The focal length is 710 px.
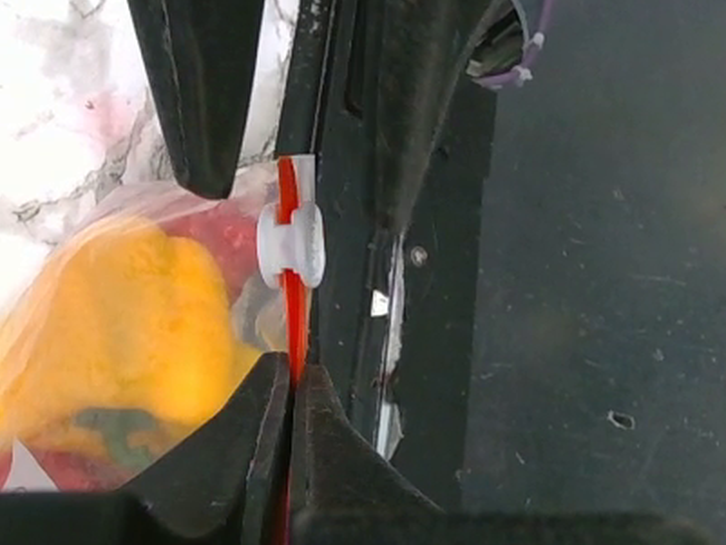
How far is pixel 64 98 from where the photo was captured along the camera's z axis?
1.208 feet

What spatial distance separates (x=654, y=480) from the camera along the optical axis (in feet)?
1.70

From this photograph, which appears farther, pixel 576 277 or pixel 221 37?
pixel 576 277

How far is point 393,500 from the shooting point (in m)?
0.08

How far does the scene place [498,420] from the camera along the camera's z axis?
0.46 metres

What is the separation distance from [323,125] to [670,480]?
359 mm

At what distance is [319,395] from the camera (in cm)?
12.0

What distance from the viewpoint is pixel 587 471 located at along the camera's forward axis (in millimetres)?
489

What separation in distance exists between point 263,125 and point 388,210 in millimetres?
337

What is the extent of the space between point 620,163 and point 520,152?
0.10 m

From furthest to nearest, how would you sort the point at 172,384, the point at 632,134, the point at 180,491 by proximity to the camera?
1. the point at 632,134
2. the point at 172,384
3. the point at 180,491

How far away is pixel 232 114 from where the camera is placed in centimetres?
11.1

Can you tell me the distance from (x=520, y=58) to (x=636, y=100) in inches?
4.82

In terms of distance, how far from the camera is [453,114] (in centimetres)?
49.1

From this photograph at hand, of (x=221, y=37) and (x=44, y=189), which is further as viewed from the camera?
(x=44, y=189)

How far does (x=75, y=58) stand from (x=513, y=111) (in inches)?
11.79

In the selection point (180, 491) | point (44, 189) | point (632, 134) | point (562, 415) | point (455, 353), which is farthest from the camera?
point (632, 134)

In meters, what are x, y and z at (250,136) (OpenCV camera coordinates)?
(-0.067, -0.080, 0.418)

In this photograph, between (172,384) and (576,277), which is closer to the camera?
(172,384)

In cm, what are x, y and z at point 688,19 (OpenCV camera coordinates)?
(28.5, -22.2, 64.2)

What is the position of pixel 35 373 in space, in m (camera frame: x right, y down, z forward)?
(-0.105, 0.033, 0.220)

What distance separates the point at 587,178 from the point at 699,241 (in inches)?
4.95

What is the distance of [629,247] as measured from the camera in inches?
21.73
